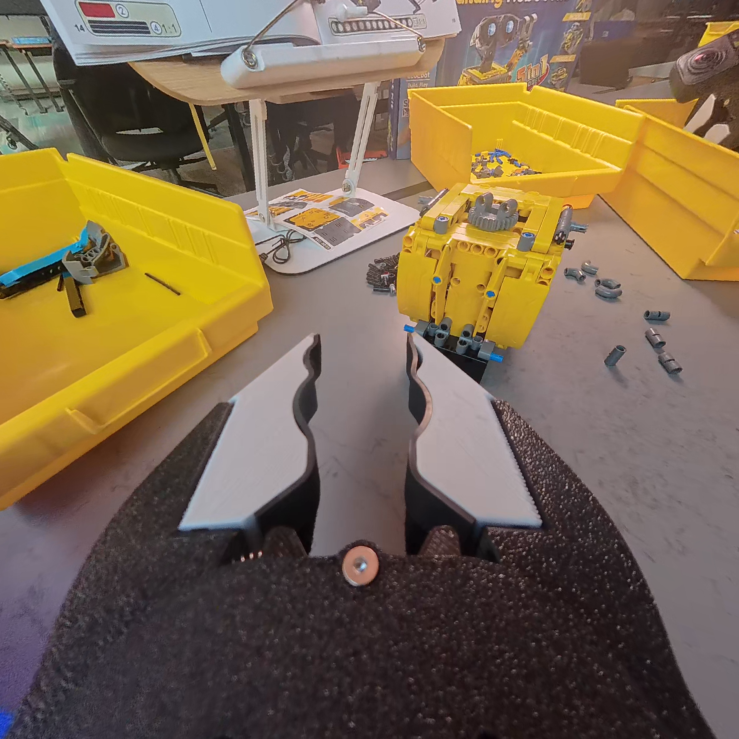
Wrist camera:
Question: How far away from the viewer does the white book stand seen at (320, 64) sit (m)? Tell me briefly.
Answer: Its depth is about 0.255 m.

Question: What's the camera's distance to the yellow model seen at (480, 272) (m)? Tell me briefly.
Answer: Estimated at 0.189 m.

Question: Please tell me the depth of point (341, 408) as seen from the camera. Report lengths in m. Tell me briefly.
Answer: I'd say 0.222 m.

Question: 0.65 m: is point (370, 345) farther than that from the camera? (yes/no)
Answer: No

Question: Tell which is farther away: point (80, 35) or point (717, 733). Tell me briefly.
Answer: Point (80, 35) is the farther one.

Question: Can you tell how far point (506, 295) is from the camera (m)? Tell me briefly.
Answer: 0.179 m from the camera.

